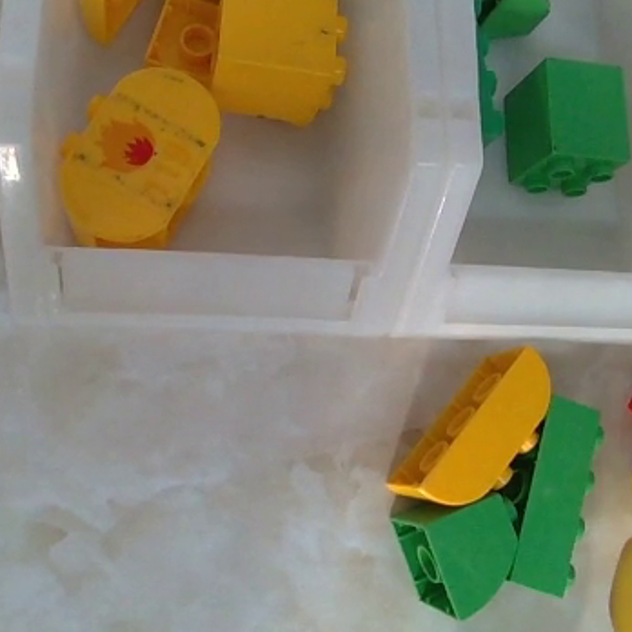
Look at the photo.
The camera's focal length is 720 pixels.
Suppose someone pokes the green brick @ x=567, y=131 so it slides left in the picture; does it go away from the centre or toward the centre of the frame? toward the centre
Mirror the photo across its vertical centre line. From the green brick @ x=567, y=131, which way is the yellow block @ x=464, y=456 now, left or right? right
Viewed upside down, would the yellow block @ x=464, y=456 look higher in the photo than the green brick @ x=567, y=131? yes
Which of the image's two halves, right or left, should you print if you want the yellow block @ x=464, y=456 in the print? right
